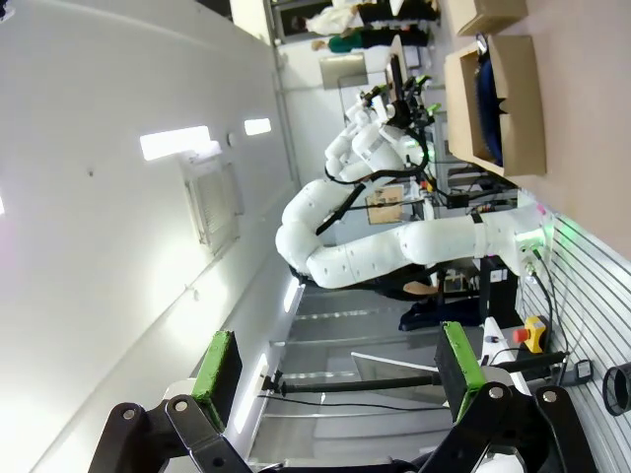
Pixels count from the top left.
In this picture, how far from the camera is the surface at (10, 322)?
1.08 m
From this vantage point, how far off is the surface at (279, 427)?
3.03 m
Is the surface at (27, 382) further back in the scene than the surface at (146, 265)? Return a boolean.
false
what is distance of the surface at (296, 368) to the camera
3.80 m
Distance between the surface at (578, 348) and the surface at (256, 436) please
2.98 m
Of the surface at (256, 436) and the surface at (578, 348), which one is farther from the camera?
the surface at (256, 436)
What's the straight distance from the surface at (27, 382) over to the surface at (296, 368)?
3.00 m
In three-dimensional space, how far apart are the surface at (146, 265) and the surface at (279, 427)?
1.97 m
